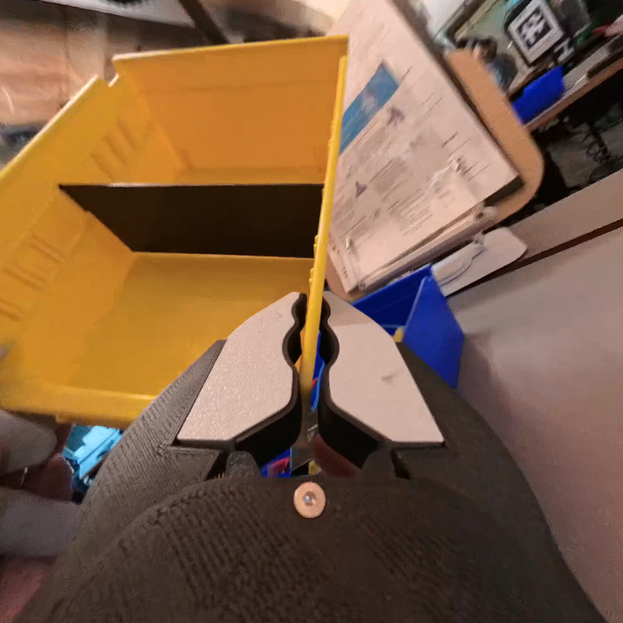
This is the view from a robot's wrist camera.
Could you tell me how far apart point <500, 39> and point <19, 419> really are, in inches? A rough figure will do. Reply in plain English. In the real scene, point <500, 39> and point <19, 419> are separated by 268in, point to point.
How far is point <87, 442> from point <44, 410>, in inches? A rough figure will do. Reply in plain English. The direct distance between point <87, 442> and point <44, 410> works out to 156in.
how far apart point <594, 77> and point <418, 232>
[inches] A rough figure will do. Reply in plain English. From point <594, 77> to point <418, 232> it is 52in.
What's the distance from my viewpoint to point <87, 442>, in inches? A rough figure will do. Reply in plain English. The range from the camera to point <87, 442> is 118in.
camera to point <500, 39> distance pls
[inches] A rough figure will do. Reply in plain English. The camera sees point <500, 39> at a depth of 170in.
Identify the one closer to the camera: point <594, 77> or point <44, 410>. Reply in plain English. Looking at point <594, 77> and point <44, 410>, what sits nearer the lens is point <44, 410>.
